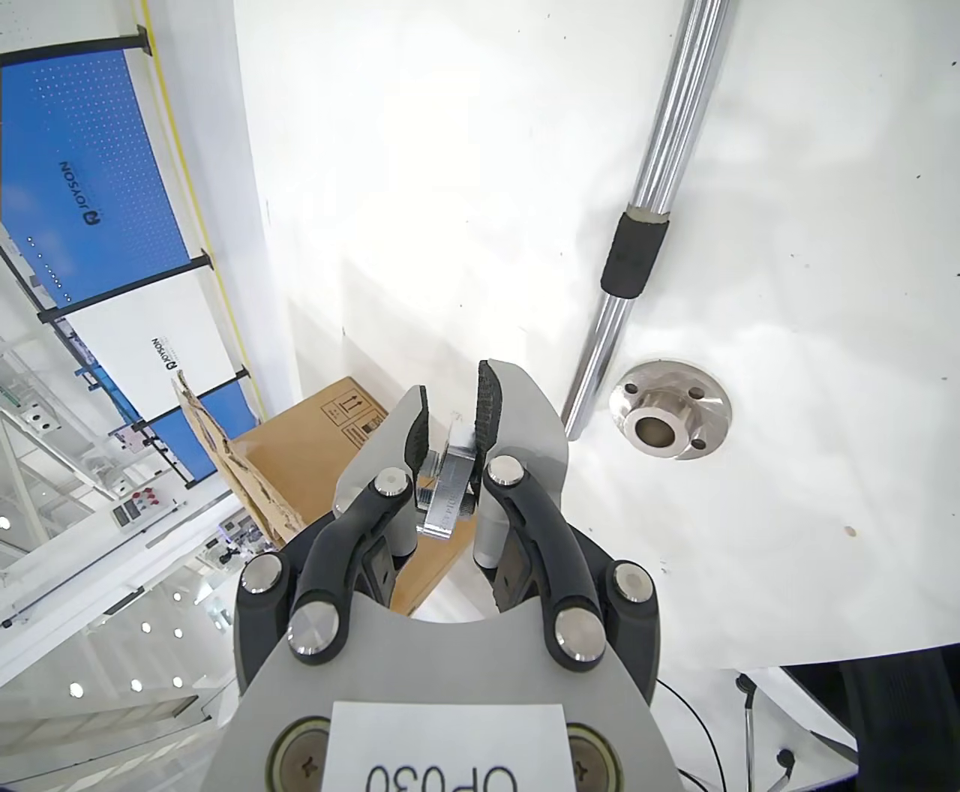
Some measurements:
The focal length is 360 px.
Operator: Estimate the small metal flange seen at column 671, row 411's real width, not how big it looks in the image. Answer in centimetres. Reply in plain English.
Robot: Around 5.6 cm, I'd say.
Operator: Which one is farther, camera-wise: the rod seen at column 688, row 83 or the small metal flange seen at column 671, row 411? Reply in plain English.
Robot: I'd go with the small metal flange.
